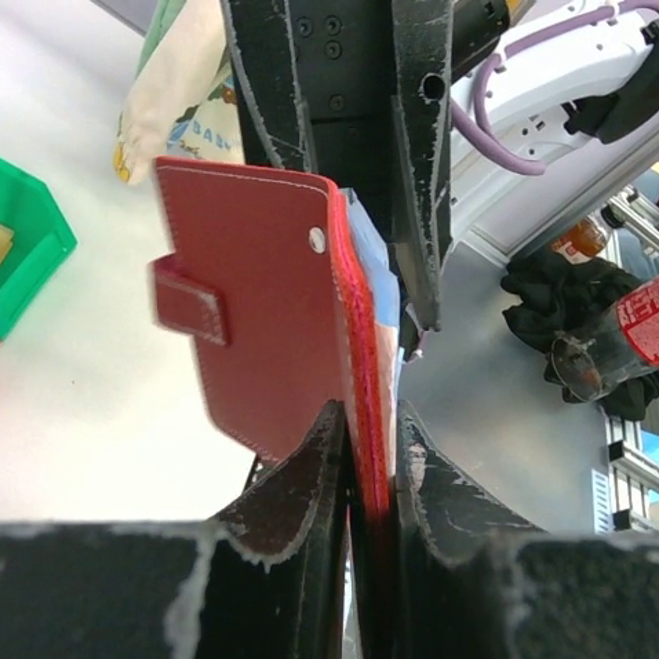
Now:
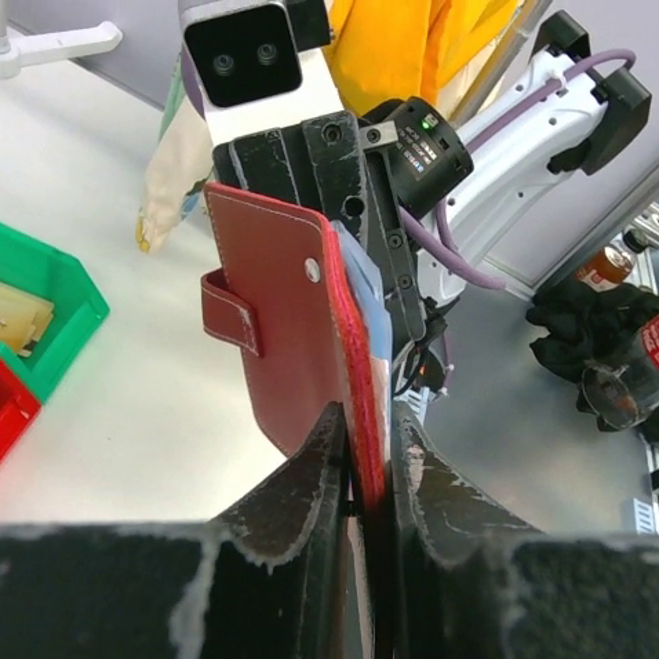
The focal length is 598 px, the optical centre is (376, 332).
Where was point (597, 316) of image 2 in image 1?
[570, 288]
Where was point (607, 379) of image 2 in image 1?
[576, 351]
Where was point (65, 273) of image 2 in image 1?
[29, 198]
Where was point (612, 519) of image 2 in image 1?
[572, 488]
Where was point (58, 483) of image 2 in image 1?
[16, 427]
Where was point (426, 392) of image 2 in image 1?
[402, 353]
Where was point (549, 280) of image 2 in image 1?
[524, 249]
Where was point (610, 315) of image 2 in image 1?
[582, 288]
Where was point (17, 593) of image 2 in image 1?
on the gripper
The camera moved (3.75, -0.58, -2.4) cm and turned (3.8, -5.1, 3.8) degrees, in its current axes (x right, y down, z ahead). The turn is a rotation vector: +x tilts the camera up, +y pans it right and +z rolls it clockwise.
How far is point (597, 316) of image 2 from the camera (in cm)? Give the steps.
Same point in image 1: (570, 288)
Lens distortion: small
Without the rotation = (570, 288) rotated by (-3.8, 5.1, -3.8) degrees = (628, 312)
Shift in x = 628 − 597 = 31 px
Pixels from centre = 628 − 376 = 252 px
Depth = (focal length × move right − pixels from centre × move ahead) / shift = (598 × 3.75 − 252 × (-2.4)) / 31 = (2242.5 − (-604.8)) / 31 = 2847.3 / 31 = 91.8 cm
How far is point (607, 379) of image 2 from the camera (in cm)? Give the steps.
Same point in image 1: (576, 351)
Lens distortion: small
Without the rotation = (576, 351) rotated by (-3.8, 5.1, -3.8) degrees = (640, 377)
Shift in x = 640 − 607 = 33 px
Pixels from centre = 640 − 376 = 264 px
Depth = (focal length × move right − pixels from centre × move ahead) / shift = (598 × 3.75 − 264 × (-2.4)) / 33 = (2242.5 − (-633.6)) / 33 = 2876.1 / 33 = 87.2 cm
